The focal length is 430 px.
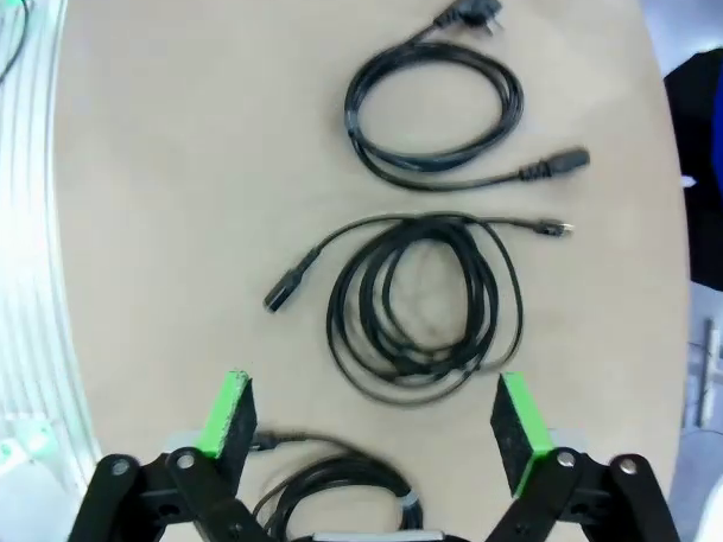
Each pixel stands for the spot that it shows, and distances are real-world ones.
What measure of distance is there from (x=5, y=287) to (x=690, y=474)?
7.732 ft

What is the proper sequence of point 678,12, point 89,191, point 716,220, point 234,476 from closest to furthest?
point 234,476, point 89,191, point 716,220, point 678,12

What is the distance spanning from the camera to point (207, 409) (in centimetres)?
31.5

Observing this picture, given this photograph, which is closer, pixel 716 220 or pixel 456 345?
pixel 456 345

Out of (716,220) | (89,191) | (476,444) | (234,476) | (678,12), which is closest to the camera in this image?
(234,476)

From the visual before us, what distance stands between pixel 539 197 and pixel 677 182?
0.180 metres

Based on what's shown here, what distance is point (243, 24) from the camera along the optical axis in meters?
0.303

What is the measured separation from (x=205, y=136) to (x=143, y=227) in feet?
0.278

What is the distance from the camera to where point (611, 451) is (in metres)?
0.359

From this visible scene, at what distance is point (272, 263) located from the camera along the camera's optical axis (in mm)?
316

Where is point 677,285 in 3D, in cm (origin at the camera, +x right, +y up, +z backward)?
(32.3, -1.4, -36.0)

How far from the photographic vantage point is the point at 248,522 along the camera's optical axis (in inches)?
2.86

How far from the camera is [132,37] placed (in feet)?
0.960

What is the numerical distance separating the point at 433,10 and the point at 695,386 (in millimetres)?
1792

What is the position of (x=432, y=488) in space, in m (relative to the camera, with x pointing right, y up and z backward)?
(0.062, -0.188, -0.338)

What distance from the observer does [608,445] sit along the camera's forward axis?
35.8cm

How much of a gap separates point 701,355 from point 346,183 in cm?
177.0

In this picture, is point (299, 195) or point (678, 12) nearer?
point (299, 195)

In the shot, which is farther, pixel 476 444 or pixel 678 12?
pixel 678 12

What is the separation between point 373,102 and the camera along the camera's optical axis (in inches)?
12.52

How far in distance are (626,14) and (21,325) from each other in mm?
798

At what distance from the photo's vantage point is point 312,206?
317mm

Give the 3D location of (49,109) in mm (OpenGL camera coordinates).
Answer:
(-395, 206, -419)
